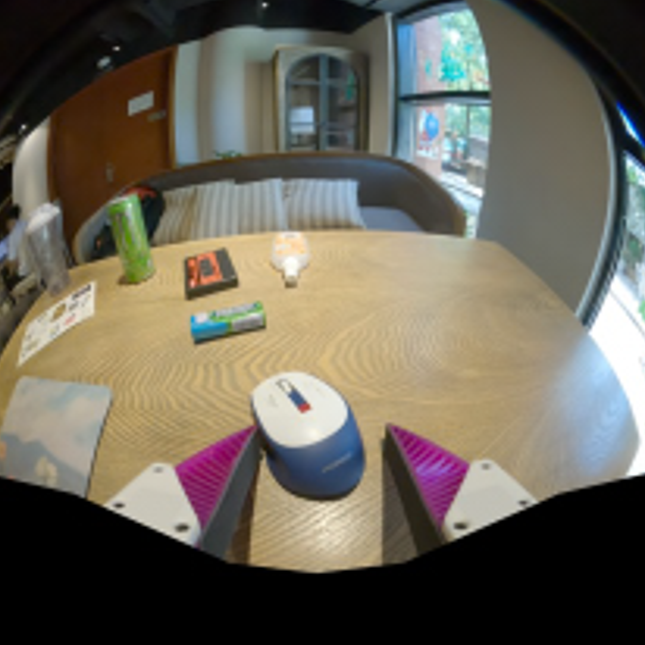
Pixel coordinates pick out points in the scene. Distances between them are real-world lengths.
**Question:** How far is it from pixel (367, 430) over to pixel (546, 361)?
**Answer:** 26.0 cm

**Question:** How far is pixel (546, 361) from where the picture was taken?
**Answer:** 25.8 cm

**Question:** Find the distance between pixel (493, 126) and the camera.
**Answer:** 80.6 cm

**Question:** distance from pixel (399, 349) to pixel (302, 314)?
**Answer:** 11.7 cm

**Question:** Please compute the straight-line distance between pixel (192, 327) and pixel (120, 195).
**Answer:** 151.5 cm

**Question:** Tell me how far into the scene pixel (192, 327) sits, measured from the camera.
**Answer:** 26.7 cm

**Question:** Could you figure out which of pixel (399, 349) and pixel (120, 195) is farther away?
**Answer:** pixel (120, 195)

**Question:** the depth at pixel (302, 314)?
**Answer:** 31.9 cm

